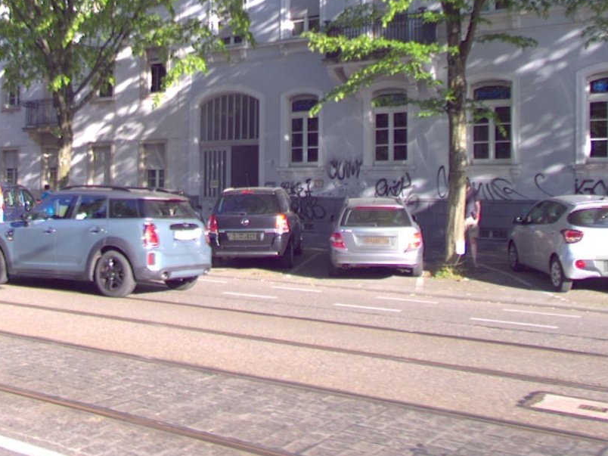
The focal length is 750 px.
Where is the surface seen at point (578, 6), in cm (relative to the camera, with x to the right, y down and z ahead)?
(620, -491, 1755)

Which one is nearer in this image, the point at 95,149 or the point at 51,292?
the point at 51,292

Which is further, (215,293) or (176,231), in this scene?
(215,293)

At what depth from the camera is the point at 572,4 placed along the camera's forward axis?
17559mm

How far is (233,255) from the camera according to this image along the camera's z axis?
10764 mm

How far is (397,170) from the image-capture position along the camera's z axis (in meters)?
19.9

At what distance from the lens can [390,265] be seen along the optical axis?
13496mm

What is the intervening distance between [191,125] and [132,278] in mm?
13581

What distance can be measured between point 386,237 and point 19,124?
1924cm

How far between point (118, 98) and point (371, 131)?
9511mm

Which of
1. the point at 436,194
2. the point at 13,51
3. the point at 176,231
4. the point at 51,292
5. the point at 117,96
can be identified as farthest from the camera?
the point at 117,96

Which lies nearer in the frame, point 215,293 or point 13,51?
point 215,293

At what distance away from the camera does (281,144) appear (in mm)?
21785

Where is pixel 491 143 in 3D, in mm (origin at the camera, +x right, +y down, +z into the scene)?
(4546, -2056, 19010)

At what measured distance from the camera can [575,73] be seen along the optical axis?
17778 mm

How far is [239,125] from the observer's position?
74.3ft

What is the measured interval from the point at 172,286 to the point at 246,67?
1335 centimetres

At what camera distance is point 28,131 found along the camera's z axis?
90.1 feet

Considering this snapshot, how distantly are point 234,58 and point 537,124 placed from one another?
9.09 metres

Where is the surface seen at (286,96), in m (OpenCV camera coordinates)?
(-0.53, -3.69, 21.62)

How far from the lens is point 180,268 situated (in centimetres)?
1019

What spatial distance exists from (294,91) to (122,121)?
688 cm

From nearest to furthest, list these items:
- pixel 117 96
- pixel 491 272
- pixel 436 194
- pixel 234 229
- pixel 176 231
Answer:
pixel 176 231
pixel 234 229
pixel 491 272
pixel 436 194
pixel 117 96
